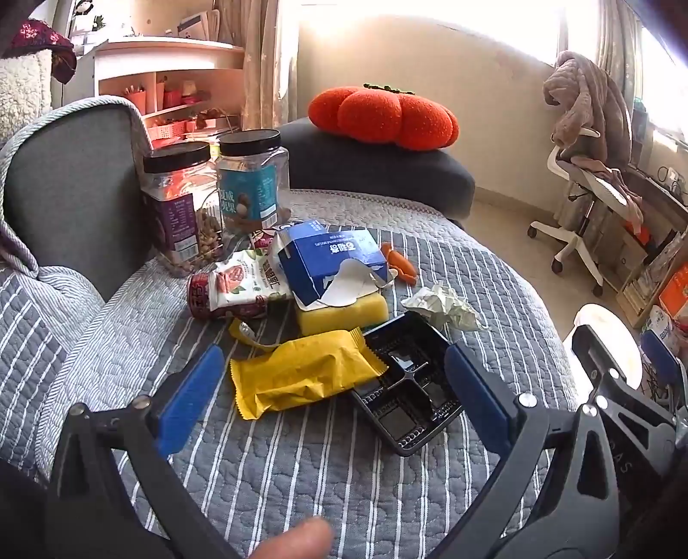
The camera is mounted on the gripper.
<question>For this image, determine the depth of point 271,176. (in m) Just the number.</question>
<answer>0.278</answer>
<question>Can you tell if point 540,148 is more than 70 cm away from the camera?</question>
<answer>Yes.</answer>
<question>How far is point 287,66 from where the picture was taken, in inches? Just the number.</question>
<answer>39.7</answer>
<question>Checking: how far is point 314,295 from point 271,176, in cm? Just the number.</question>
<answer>16.4</answer>
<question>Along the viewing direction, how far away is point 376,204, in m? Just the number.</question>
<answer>0.475</answer>
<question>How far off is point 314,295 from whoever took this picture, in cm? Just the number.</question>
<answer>18.5</answer>
